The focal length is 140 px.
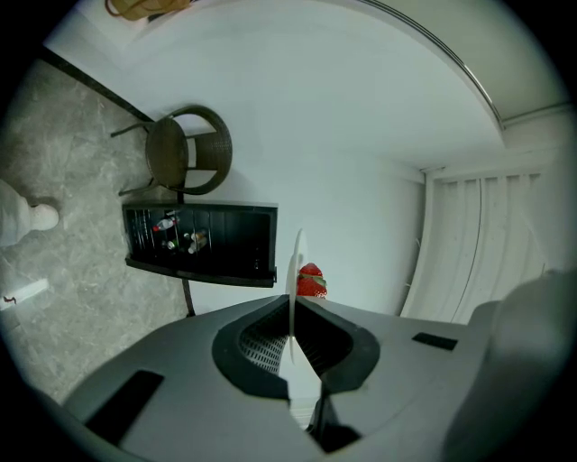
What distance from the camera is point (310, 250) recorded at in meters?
1.169

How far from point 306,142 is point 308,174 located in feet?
0.886

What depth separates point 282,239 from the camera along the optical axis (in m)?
1.148

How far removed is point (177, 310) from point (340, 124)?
84.93 inches

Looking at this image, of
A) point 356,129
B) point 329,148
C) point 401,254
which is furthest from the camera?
point 401,254

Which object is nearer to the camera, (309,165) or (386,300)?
(309,165)

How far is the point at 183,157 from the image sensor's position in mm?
707

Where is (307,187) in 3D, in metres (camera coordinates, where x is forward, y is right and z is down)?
(1.080, 0.154, -0.351)

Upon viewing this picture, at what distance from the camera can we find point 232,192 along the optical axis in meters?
1.072

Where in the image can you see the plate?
[294,272]

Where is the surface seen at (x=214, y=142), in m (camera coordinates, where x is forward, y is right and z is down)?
(0.754, -0.507, -0.594)

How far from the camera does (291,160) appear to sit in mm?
1036

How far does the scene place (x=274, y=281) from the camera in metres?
0.639

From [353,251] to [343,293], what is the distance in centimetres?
46.0

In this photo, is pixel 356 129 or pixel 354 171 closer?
pixel 356 129

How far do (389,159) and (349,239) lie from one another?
85.7 centimetres

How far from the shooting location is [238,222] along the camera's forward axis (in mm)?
871

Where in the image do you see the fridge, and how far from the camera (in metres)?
(202,243), 0.838 metres

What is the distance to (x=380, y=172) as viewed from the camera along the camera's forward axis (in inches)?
41.97
